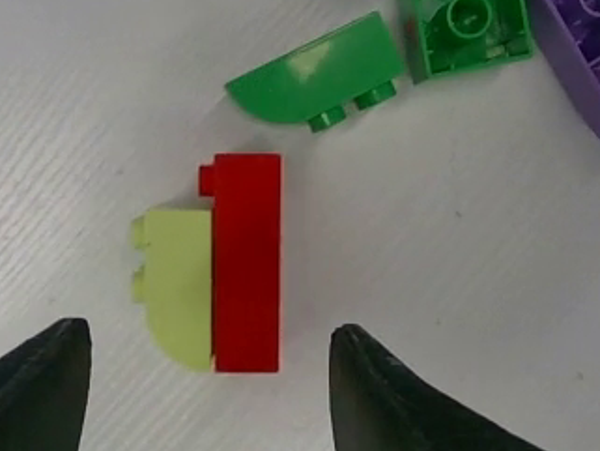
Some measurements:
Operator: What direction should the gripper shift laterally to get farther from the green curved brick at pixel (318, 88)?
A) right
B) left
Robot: B
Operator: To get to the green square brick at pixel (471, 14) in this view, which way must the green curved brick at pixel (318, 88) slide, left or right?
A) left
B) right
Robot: B
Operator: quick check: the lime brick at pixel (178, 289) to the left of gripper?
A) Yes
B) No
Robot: A
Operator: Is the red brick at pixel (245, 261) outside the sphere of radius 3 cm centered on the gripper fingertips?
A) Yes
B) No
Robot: A
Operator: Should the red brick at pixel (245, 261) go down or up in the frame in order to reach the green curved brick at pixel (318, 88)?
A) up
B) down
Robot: A
